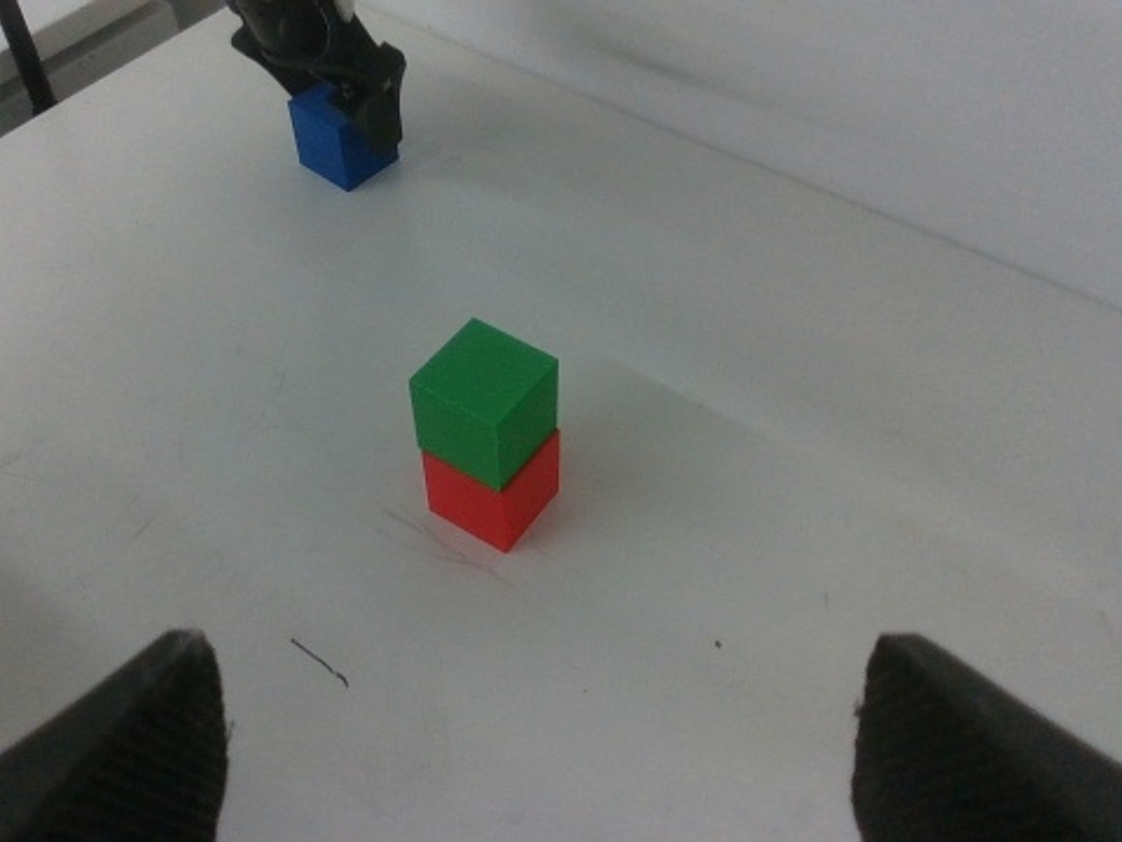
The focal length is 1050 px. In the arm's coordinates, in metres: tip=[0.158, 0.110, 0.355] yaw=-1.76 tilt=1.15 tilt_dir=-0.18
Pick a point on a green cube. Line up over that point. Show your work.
Green cube: pixel (485, 401)
Where the gripper would land: below the picture
Error right in the picture ≈ -0.011 m
Error up in the picture ≈ 0.285 m
Picture right, in the arm's axes = (cos(yaw), sin(yaw)) = (cos(-1.76), sin(-1.76)) = (-0.188, -0.982)
Picture up, in the arm's axes = (-sin(yaw), cos(yaw)) = (0.982, -0.188)
Move = error right × picture right + error up × picture up = -0.011 × (-0.188, -0.982) + 0.285 × (0.982, -0.188) = (0.282, -0.043) m
Goal = tip + move = (0.158, 0.110) + (0.282, -0.043) = (0.440, 0.067) m
Distance to move = √(0.282² + (-0.043)²) = 0.285 m
Already lined up (within 0.02 m)? 0.285 ≥ 0.02, so no
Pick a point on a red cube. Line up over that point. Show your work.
Red cube: pixel (492, 494)
Where the gripper would land: below the picture
Error right in the picture ≈ -0.009 m
Error up in the picture ≈ 0.281 m
Picture right, in the arm's axes = (cos(yaw), sin(yaw)) = (cos(-1.76), sin(-1.76)) = (-0.188, -0.982)
Picture up, in the arm's axes = (-sin(yaw), cos(yaw)) = (0.982, -0.188)
Move = error right × picture right + error up × picture up = -0.009 × (-0.188, -0.982) + 0.281 × (0.982, -0.188) = (0.278, -0.044) m
Goal = tip + move = (0.158, 0.110) + (0.278, -0.044) = (0.436, 0.066) m
Distance to move = √(0.278² + (-0.044)²) = 0.281 m
Already lined up (within 0.02 m)? 0.281 ≥ 0.02, so no
